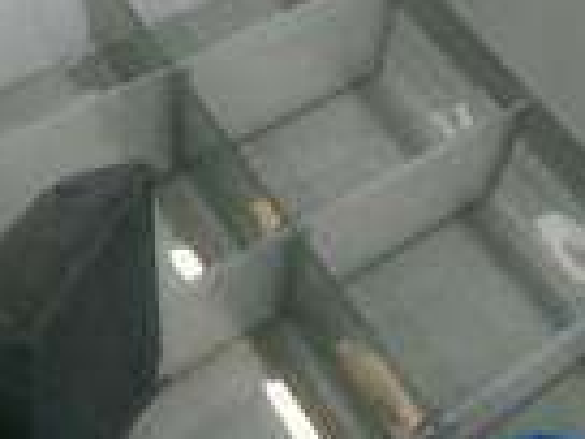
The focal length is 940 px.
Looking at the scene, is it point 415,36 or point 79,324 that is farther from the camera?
point 415,36

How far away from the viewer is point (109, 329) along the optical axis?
0.086 metres

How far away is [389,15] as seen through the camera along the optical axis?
0.778 ft

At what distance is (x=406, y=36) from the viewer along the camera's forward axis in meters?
0.241

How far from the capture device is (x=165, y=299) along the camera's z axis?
18.0 centimetres

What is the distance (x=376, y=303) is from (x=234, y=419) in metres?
0.043

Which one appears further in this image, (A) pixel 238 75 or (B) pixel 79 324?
(A) pixel 238 75

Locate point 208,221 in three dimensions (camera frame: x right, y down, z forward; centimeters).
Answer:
(-2.0, 0.0, 23.2)

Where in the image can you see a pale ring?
(574, 247)

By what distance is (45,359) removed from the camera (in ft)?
0.232

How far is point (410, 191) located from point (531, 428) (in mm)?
60

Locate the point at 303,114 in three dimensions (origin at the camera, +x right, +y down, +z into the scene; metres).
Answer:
(0.003, -0.028, 0.251)

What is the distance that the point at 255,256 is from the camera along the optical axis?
0.185 meters

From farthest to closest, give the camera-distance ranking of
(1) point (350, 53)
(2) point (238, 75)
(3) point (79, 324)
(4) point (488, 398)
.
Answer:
(1) point (350, 53) > (2) point (238, 75) > (4) point (488, 398) > (3) point (79, 324)

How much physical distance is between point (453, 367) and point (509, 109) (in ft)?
0.201

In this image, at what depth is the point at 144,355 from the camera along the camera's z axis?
0.096 meters

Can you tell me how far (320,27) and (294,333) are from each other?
0.240 feet

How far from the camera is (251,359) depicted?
215mm
